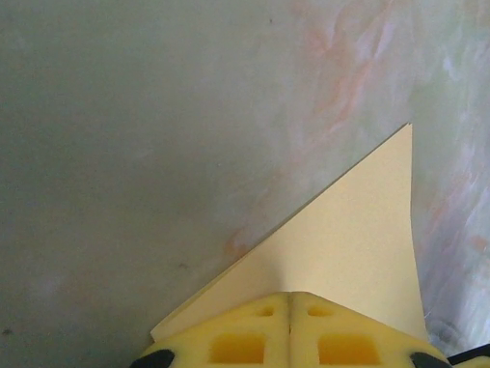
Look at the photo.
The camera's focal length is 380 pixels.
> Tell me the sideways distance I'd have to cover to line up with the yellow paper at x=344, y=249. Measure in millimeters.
Right: 16 mm.
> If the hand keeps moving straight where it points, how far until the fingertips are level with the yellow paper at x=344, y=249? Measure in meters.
0.018 m.
